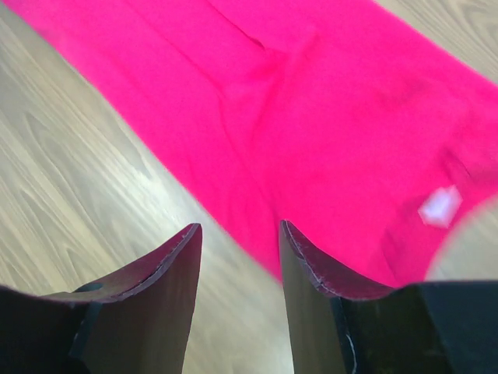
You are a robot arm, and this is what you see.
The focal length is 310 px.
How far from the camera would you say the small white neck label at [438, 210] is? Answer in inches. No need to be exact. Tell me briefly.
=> The small white neck label at [438, 210] is at a depth of 10 inches.
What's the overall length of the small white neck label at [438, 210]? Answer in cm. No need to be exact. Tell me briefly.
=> The actual length of the small white neck label at [438, 210] is close to 4 centimetres.
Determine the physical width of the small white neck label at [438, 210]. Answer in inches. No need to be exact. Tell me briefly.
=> The small white neck label at [438, 210] measures 1 inch across.
